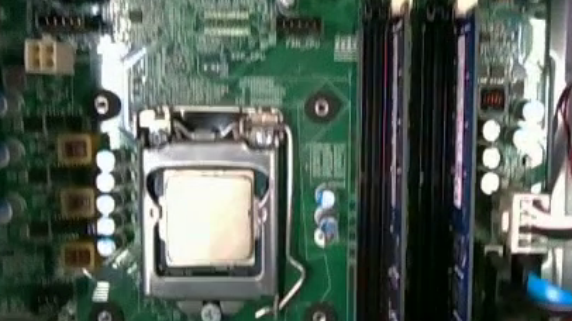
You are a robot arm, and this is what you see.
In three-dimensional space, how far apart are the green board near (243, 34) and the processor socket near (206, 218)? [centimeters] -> about 6.5cm
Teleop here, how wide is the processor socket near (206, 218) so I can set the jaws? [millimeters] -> about 31mm
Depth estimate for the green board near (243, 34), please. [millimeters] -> about 193mm
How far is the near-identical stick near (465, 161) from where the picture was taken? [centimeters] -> about 18.0cm
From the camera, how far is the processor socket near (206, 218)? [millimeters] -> about 190mm
